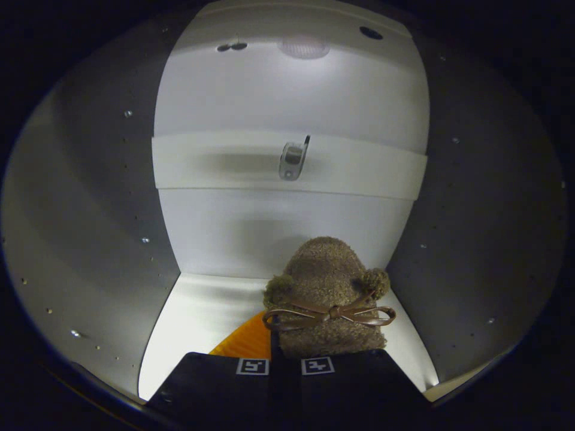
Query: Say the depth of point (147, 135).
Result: 0.163 m
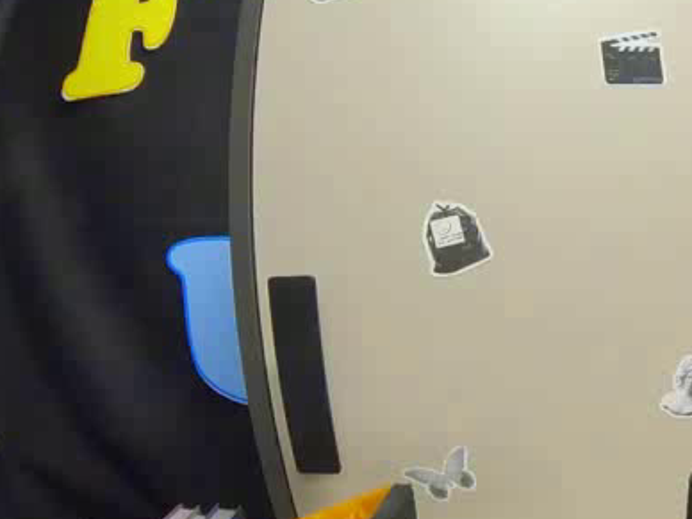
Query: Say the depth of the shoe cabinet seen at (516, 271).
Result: 0.364 m
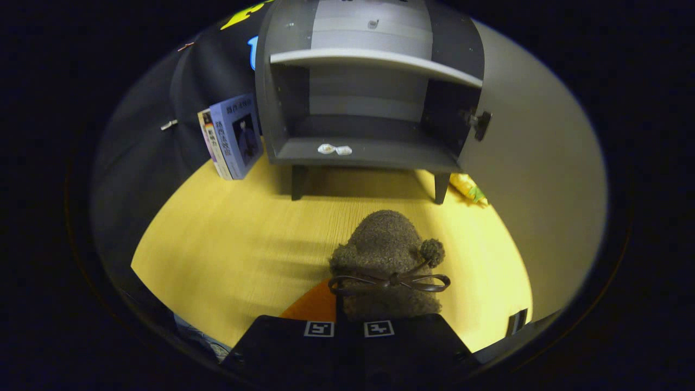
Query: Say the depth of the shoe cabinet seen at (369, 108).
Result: 0.440 m
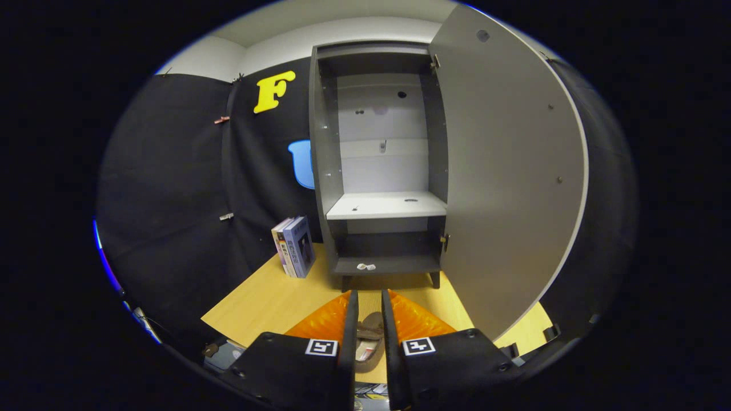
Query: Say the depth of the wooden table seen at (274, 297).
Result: 0.529 m
